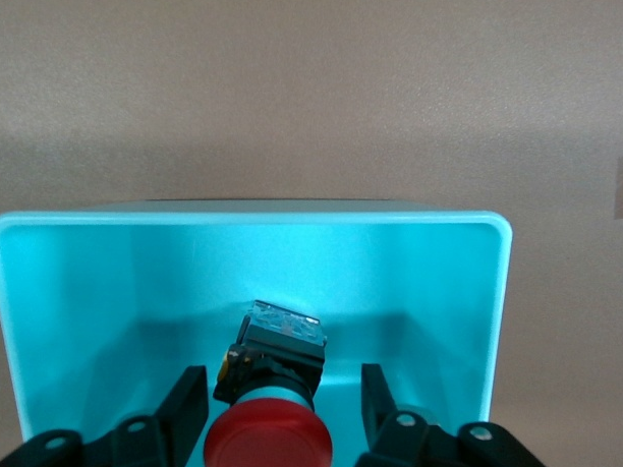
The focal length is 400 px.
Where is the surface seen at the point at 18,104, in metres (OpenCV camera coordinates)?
(-0.121, -0.054, 0.161)

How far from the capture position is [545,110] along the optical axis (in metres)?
0.174

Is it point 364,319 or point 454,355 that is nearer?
point 454,355

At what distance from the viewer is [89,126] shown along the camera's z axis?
16.5 cm

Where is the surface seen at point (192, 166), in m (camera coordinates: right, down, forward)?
(-0.051, -0.029, 0.171)

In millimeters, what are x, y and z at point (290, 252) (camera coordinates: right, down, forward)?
(-10, 9, 181)

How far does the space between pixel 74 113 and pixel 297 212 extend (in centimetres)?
11.7

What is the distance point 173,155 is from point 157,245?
0.135 ft

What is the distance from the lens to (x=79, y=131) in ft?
0.541

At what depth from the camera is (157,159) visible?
16.9 cm

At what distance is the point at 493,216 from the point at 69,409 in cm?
15.0

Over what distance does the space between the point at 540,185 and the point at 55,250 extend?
0.198 m

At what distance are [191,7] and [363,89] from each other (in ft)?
0.252

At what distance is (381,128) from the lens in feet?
0.564

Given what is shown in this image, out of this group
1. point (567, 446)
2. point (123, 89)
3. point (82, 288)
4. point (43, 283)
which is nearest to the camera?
point (43, 283)

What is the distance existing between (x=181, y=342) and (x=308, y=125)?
0.117 meters

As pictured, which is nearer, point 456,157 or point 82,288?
point 82,288

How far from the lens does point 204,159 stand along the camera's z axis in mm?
170

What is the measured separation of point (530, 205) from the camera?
18.3 cm

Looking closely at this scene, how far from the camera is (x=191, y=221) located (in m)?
0.106

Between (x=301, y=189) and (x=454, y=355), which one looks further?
(x=301, y=189)

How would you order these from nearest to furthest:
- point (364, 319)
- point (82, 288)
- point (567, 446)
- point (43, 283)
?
point (43, 283) → point (82, 288) → point (364, 319) → point (567, 446)

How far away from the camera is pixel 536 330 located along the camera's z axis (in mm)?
198
